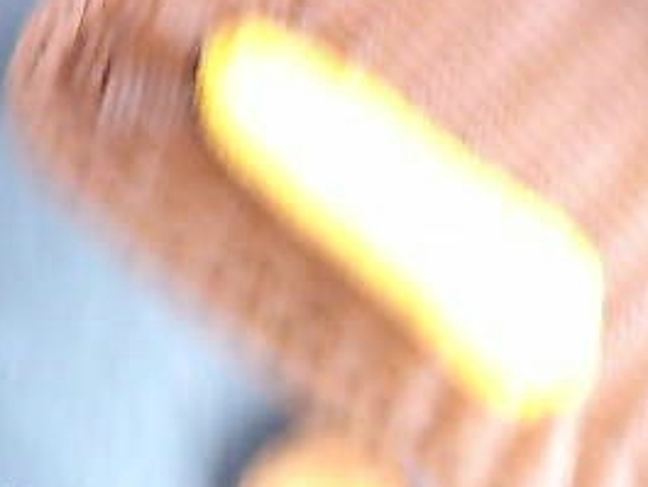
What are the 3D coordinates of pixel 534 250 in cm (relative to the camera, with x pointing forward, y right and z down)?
(30.9, 5.9, 0.2)

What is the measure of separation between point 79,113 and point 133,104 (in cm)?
1.7

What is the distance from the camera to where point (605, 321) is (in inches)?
13.88

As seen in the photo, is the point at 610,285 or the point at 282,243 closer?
the point at 282,243

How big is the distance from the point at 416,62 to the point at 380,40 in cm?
1.5

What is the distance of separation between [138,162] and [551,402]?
0.478ft

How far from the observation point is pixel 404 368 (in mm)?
320

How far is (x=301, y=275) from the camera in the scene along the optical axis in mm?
325

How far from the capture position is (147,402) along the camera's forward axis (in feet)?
1.20

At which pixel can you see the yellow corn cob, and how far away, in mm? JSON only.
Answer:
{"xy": [399, 214], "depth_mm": 311}

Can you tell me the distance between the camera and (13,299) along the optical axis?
1.217 feet

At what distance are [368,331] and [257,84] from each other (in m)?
0.08

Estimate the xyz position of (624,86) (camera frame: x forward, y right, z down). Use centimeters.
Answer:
(37.3, 10.2, -5.3)

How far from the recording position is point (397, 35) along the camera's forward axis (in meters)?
0.38

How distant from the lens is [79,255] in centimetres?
37.8

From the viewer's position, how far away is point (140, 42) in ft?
1.16

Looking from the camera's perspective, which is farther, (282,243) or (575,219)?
(575,219)
